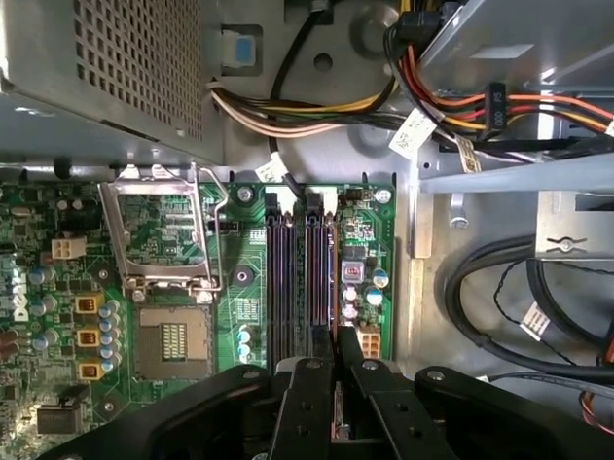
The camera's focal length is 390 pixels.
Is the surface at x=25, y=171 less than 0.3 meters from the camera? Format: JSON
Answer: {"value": true}
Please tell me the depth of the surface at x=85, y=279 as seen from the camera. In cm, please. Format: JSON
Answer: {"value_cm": 20.6}
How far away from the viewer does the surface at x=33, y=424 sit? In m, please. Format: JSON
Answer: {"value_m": 0.213}
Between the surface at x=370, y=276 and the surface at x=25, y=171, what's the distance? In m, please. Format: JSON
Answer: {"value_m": 0.193}
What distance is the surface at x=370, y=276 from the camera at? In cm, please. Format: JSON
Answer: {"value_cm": 20.3}
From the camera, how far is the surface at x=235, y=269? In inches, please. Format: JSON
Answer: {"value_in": 8.1}
